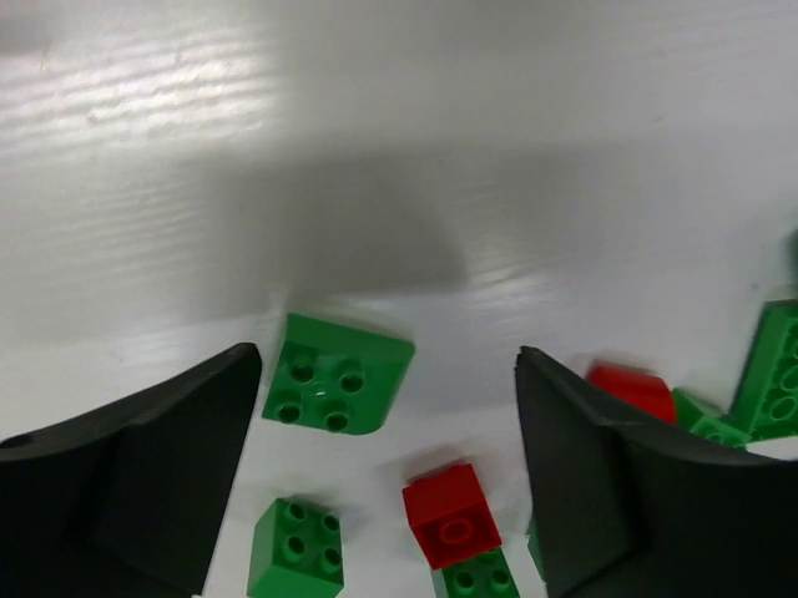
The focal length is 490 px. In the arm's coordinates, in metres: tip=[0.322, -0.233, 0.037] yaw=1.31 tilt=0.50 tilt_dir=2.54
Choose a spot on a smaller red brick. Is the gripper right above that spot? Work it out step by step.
Smaller red brick: pixel (450, 517)
Where the gripper would land: (371, 330)
Offset right in the picture ≈ 0.029 m
Offset up in the picture ≈ -0.081 m
Picture right, in the arm's axes = (cos(yaw), sin(yaw)) = (cos(1.31), sin(1.31)) = (0.258, 0.966)
Picture up, in the arm's axes = (-sin(yaw), cos(yaw)) = (-0.966, 0.258)
Move = offset right · picture right + offset up · picture up = 0.029 · (0.258, 0.966) + (-0.081) · (-0.966, 0.258) = (0.086, 0.007) m
Target = tip + move = (0.322, -0.233) + (0.086, 0.007) = (0.408, -0.226) m
Distance to move = √(0.086² + 0.007²) = 0.086 m
Lined up (within 0.02 m)? 0.086 ≥ 0.02, so no
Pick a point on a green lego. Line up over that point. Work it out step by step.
Green lego: pixel (339, 374)
Where the gripper would land: (371, 330)
Offset right in the picture ≈ -0.012 m
Offset up in the picture ≈ -0.008 m
Picture right, in the arm's axes = (cos(yaw), sin(yaw)) = (cos(1.31), sin(1.31)) = (0.258, 0.966)
Picture up, in the arm's axes = (-sin(yaw), cos(yaw)) = (-0.966, 0.258)
Move = offset right · picture right + offset up · picture up = -0.012 · (0.258, 0.966) + (-0.008) · (-0.966, 0.258) = (0.005, -0.014) m
Target = tip + move = (0.322, -0.233) + (0.005, -0.014) = (0.327, -0.247) m
Distance to move = √(0.005² + (-0.014)²) = 0.015 m
Lined up to begin with (within 0.02 m)? 0.015 < 0.02, so yes
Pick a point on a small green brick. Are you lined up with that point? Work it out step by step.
Small green brick: pixel (483, 576)
Where the gripper would land: (371, 330)
Offset right in the picture ≈ 0.045 m
Offset up in the picture ≈ -0.119 m
Picture right, in the arm's axes = (cos(yaw), sin(yaw)) = (cos(1.31), sin(1.31)) = (0.258, 0.966)
Picture up, in the arm's axes = (-sin(yaw), cos(yaw)) = (-0.966, 0.258)
Move = offset right · picture right + offset up · picture up = 0.045 · (0.258, 0.966) + (-0.119) · (-0.966, 0.258) = (0.127, 0.013) m
Target = tip + move = (0.322, -0.233) + (0.127, 0.013) = (0.449, -0.220) m
Distance to move = √(0.127² + 0.013²) = 0.128 m
Lined up (within 0.02 m)? 0.128 ≥ 0.02, so no
